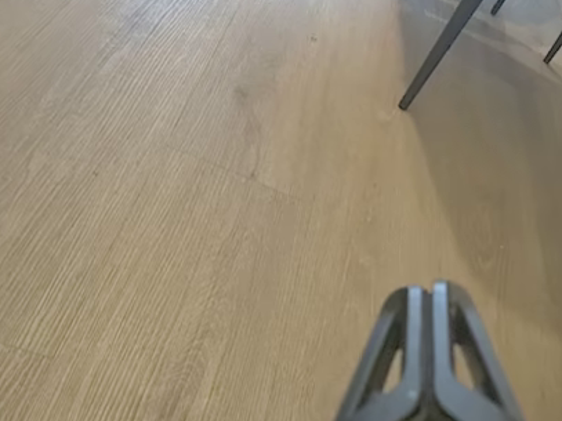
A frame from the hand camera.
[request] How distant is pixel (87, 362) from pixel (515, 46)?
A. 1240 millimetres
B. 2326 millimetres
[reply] A. 1240 millimetres
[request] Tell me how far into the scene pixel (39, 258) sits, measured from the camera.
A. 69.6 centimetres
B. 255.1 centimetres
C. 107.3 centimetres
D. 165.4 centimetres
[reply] A. 69.6 centimetres
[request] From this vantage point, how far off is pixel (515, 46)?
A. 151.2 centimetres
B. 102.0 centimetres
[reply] A. 151.2 centimetres
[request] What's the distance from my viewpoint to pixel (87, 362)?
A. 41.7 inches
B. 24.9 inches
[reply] B. 24.9 inches
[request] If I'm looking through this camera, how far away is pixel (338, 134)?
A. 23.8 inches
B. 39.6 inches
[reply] B. 39.6 inches
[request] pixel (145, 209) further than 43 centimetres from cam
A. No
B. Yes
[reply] B. Yes
